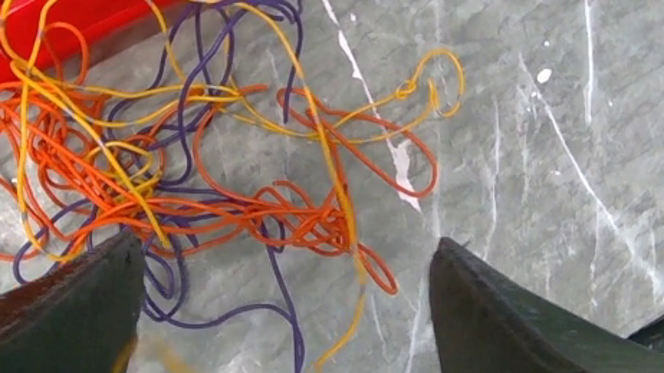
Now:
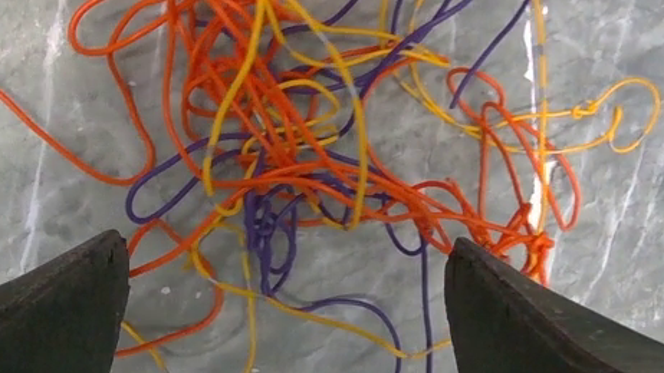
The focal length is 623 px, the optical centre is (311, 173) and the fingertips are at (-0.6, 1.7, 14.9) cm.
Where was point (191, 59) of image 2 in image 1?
[28, 152]
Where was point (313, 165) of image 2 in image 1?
[129, 206]
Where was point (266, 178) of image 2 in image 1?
[91, 225]
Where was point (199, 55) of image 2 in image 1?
[31, 147]
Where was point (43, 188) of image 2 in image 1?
out of view
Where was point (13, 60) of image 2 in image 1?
out of view
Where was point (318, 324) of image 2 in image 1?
[229, 334]
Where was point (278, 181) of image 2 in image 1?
[105, 225]
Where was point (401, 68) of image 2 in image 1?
[233, 104]
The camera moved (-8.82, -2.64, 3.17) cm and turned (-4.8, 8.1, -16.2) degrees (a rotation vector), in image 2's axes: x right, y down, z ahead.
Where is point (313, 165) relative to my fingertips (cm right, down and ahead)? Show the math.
In image 1: (129, 206)
Lens distortion: small
Without the rotation = (129, 206) rotated by (4.8, -8.1, 16.2) degrees = (35, 87)
Disparity in x = 35 - 313 = -278 px
Pixels from centre = 35 - 311 = -276 px
Depth = (focal length * move right - pixels from centre * move ahead) / disparity = (623 * (-8.82) - (-276) * 3.17) / (-278) = (-5494.86 - (-874.92)) / (-278) = -4619.94 / (-278) = 16.6 cm
Right of the camera = (x - centre x) * depth / focal length = (313 - 311) * 16.6 / 623 = 0.1 cm
Down from the camera = (y - centre y) * depth / focal length = (165 - 173) * 16.6 / 623 = -0.2 cm
Offset = (right, down, depth) - fingertips = (0.1, -0.2, 16.6) - (-0.6, 1.7, 14.9) = (0.7, -1.9, 1.7) cm
Would the fingertips close on that exact spot? no
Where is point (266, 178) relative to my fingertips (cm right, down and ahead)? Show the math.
In image 1: (91, 225)
Lens distortion: small
Without the rotation = (91, 225) rotated by (4.8, -8.1, 16.2) degrees = (-12, 95)
Disparity in x = -12 - 266 = -278 px
Pixels from centre = -12 - 311 = -323 px
Depth = (focal length * move right - pixels from centre * move ahead) / disparity = (623 * (-8.82) - (-323) * 3.17) / (-278) = (-5494.86 - (-1023.91)) / (-278) = -4470.95 / (-278) = 16.1 cm
Right of the camera = (x - centre x) * depth / focal length = (266 - 311) * 16.1 / 623 = -1.2 cm
Down from the camera = (y - centre y) * depth / focal length = (178 - 173) * 16.1 / 623 = 0.1 cm
Offset = (right, down, depth) - fingertips = (-1.2, 0.1, 16.1) - (-0.6, 1.7, 14.9) = (-0.6, -1.6, 1.2) cm
Would the fingertips close on that exact spot? no
